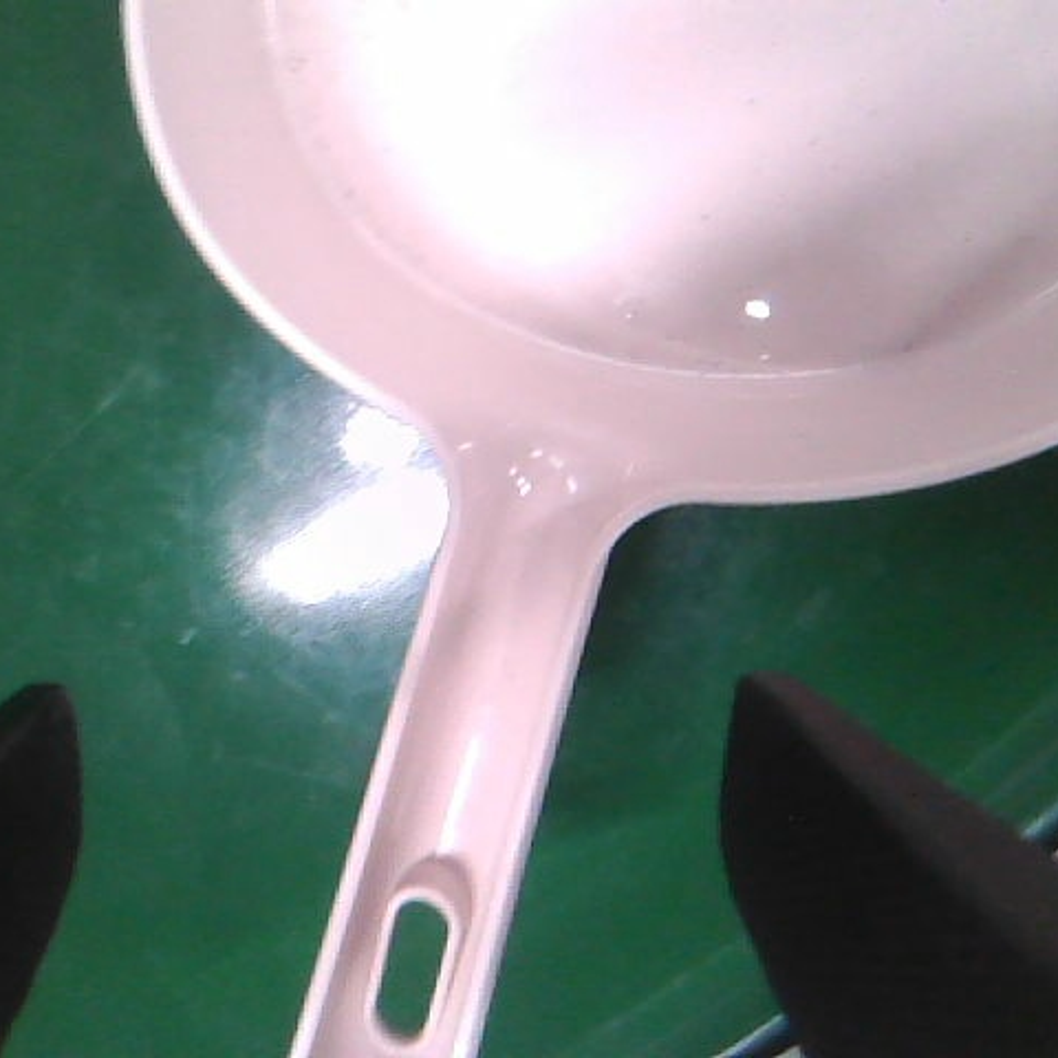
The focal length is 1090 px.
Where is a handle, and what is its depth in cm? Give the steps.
Position in the image: (448, 814)
Opposite edges: (383, 743), (543, 786)
Size in pixels = √((543 − 383)² + (786 − 743)²) = 166 px
Real size ≈ 2.8 cm
Depth = focal length × real size / size in pixels = 1090 × 2.8 / 166 = 18.4 cm
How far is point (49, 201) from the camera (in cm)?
27.7
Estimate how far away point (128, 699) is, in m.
0.299
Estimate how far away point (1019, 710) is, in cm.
23.4
